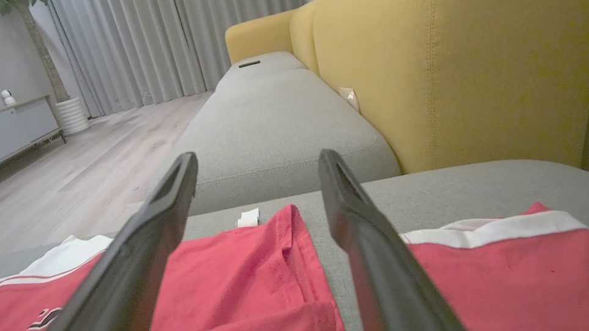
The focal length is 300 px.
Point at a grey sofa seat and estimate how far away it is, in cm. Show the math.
Pixel: (274, 116)
Opposite edges: (175, 145), (353, 110)
Apparent size = √((353 - 175)² + (145 - 110)²) = 181 px
Real size ≈ 50.1 cm
Distance = focal length × real size / apparent size = 300 × 50.1 / 181 = 83.0 cm
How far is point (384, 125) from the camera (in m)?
0.69
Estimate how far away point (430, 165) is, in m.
0.56
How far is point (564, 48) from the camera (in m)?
0.46
